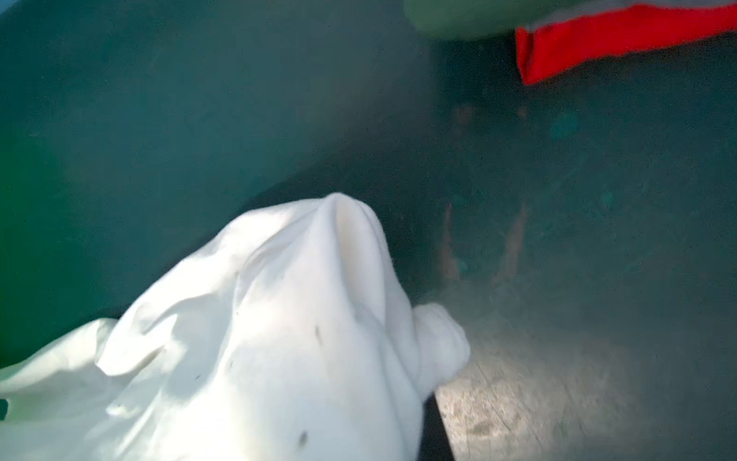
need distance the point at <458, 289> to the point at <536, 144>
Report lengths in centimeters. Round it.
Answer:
approx 11 cm
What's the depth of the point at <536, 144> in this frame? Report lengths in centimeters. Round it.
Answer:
It's about 21 cm away.
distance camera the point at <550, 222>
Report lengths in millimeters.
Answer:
Around 213 mm.
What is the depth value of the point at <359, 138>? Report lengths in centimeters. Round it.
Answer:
I'd say 25 cm.
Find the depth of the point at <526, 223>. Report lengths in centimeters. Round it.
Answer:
22 cm, roughly.
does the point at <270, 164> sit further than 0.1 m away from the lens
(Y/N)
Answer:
Y
